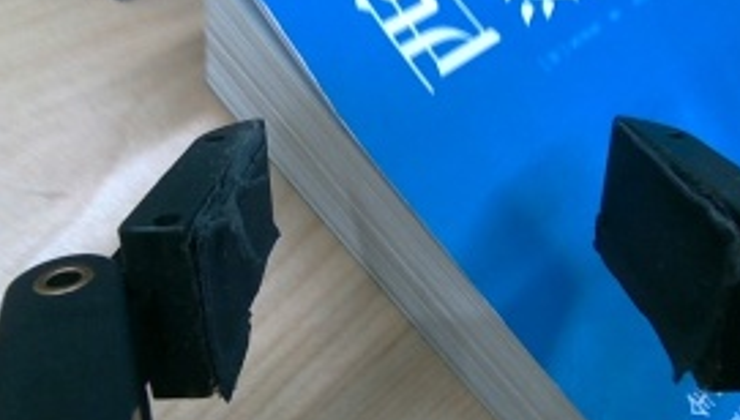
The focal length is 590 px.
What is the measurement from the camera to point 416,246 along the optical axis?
0.378 feet

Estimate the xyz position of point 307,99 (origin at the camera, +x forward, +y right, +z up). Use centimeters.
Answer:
(12.0, -1.3, 2.2)

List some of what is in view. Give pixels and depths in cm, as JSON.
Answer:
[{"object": "book", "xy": [582, 58], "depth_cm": 13.1}]

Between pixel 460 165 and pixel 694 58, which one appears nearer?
pixel 460 165

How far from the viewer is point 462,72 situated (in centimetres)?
12.2

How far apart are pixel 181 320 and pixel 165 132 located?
0.086m

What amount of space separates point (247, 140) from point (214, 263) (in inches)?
0.98

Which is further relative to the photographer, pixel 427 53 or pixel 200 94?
pixel 200 94

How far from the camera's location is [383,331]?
136mm

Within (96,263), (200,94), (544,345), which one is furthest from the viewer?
(200,94)

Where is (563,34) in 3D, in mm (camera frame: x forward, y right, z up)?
(132, 44, 40)

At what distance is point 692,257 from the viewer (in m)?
0.075

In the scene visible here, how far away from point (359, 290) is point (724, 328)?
0.082 meters

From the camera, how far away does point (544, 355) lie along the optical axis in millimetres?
104

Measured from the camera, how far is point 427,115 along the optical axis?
11.6 cm

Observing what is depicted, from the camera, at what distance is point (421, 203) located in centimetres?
11.0

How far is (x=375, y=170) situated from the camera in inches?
4.43
